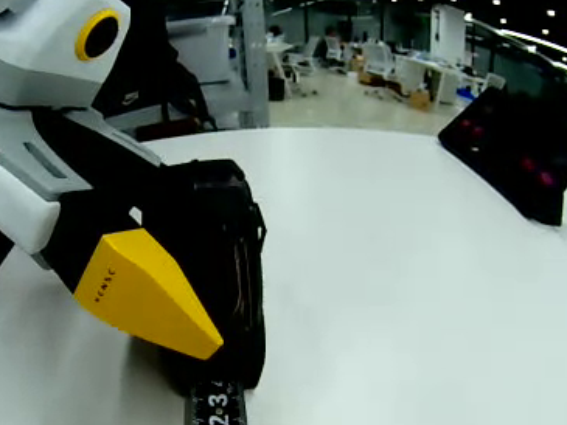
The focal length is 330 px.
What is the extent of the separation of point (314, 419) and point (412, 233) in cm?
17.6

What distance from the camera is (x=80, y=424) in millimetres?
108

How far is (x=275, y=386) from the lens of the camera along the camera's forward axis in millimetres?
140

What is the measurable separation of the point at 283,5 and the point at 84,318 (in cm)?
580.7

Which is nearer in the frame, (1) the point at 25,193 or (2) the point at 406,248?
(1) the point at 25,193

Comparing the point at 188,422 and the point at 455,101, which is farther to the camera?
the point at 455,101

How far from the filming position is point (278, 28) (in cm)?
460.3

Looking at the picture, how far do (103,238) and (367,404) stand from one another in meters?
0.14

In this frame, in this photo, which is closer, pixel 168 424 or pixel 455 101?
pixel 168 424

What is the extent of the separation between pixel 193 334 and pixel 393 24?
20.288ft

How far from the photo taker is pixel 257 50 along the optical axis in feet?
2.67

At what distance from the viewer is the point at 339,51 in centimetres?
489.1

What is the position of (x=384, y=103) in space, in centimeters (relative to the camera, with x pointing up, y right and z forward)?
(133.1, 122.9, 366.8)

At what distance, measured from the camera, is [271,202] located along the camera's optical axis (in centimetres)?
28.4

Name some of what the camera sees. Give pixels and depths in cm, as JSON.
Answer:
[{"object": "case", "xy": [215, 267], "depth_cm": 11.8}]

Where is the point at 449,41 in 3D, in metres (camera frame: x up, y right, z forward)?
(2.848, 2.753, 4.292)

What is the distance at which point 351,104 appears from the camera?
3467 millimetres

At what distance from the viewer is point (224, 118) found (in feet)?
3.35
